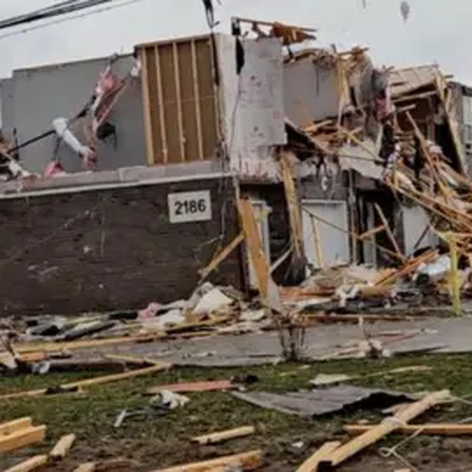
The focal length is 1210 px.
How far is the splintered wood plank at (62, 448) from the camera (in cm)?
829.7
